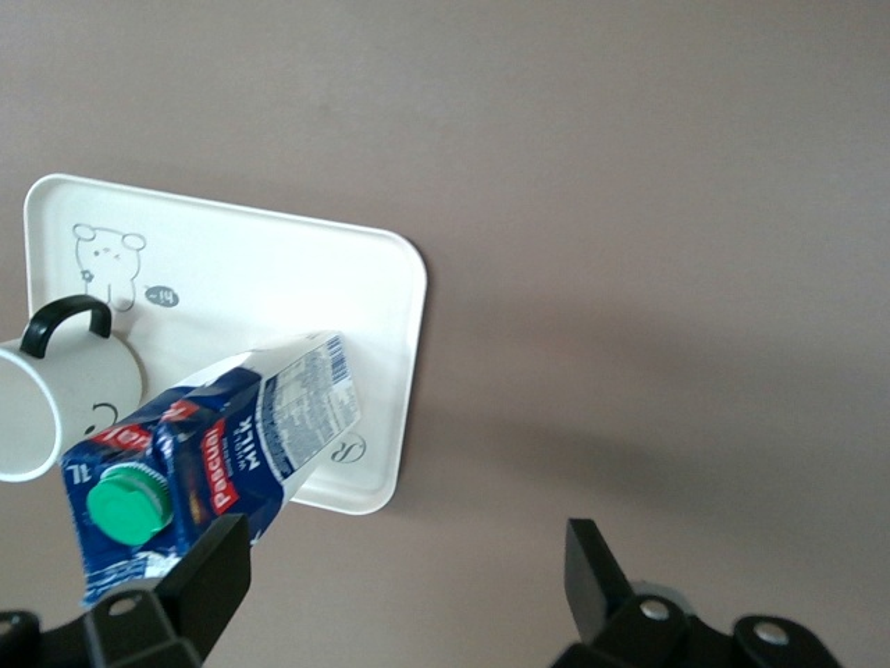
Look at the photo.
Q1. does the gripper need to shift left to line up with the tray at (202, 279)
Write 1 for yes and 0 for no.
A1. 1

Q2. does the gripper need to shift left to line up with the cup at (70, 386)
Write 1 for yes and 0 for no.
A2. 1

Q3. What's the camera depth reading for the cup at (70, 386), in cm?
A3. Maybe 35.7 centimeters.

